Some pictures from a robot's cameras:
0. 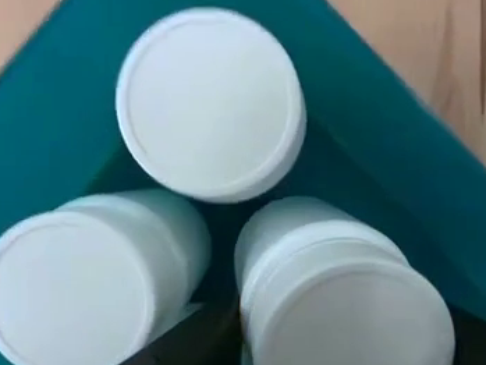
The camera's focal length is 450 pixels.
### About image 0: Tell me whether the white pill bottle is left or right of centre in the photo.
right

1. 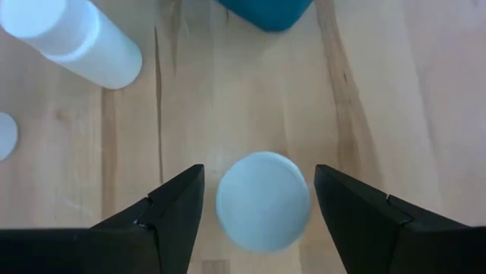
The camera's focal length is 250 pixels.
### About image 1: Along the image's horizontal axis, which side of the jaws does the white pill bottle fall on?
left

